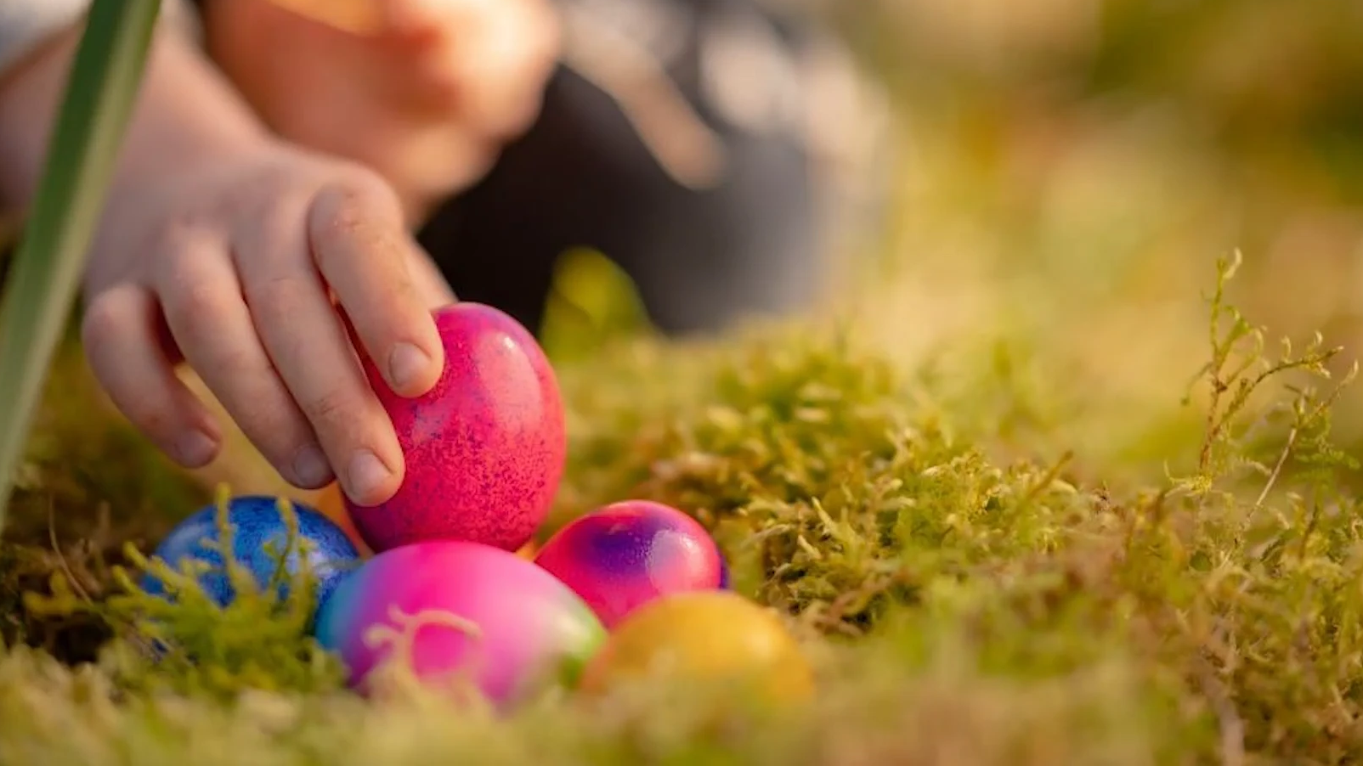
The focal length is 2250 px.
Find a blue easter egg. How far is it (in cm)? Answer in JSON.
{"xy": [257, 548], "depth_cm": 50.1}
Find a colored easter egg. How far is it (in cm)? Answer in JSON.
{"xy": [459, 620], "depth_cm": 45.4}
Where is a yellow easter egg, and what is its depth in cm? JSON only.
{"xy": [704, 647], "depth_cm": 43.8}
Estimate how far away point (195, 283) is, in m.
0.514
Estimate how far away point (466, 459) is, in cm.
51.0
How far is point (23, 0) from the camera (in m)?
0.665
